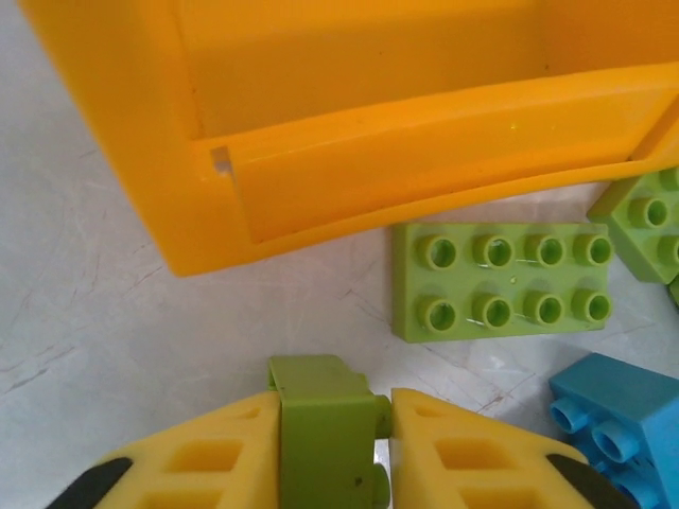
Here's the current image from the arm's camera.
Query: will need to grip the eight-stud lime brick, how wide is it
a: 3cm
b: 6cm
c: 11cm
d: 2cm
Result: a
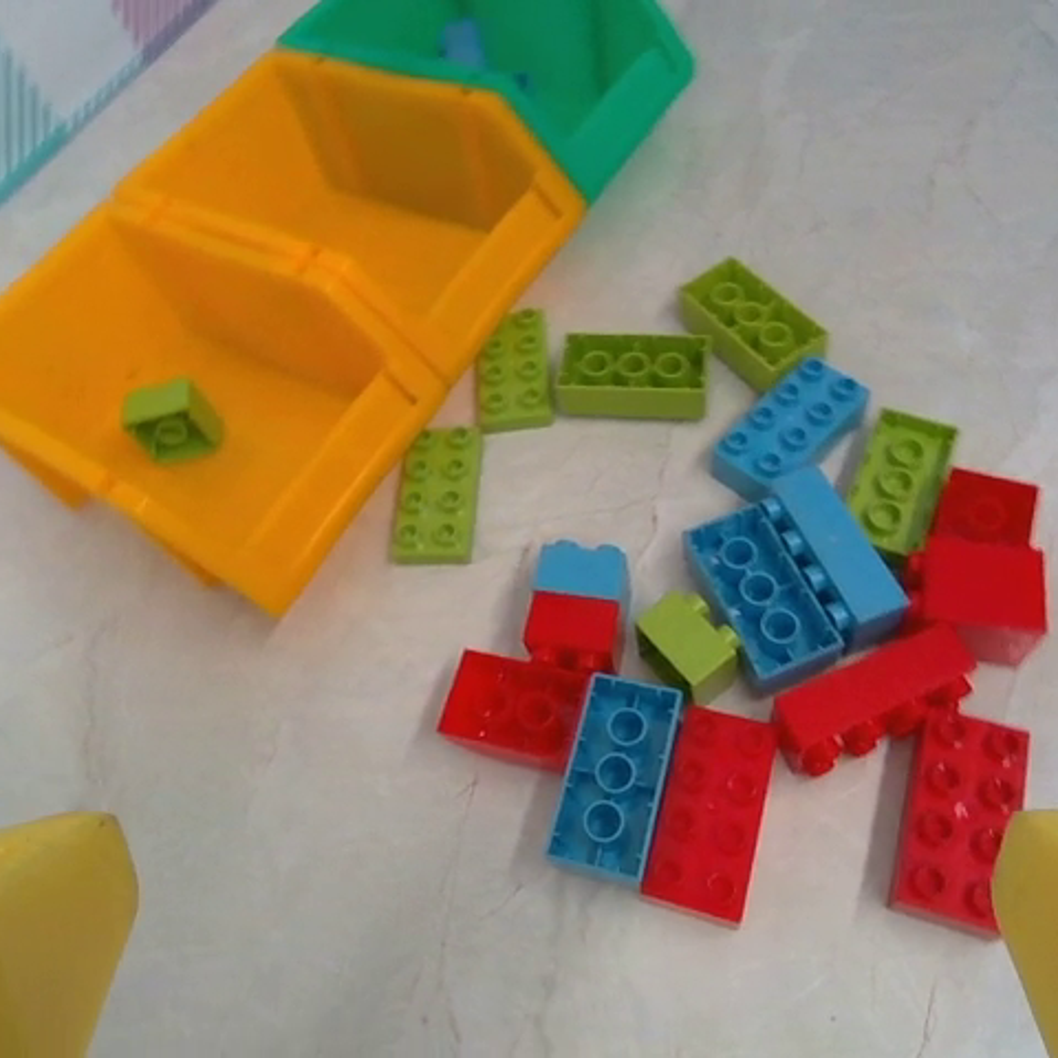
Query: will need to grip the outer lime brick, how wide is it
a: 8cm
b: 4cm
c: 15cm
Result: b
